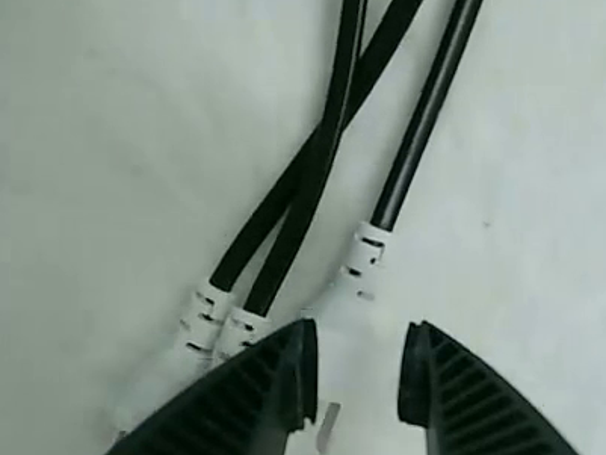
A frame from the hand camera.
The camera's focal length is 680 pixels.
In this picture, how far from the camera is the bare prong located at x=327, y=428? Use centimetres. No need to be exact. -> Approx. 16 cm.
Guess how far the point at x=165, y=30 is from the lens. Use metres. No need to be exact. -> Approx. 0.15 m.
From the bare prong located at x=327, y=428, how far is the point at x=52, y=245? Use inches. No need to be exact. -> Approx. 3 in.
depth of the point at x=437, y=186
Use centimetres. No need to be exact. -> Approx. 14 cm.
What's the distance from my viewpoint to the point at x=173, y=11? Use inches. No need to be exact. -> Approx. 6 in.
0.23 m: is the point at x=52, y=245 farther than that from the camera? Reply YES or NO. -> NO.
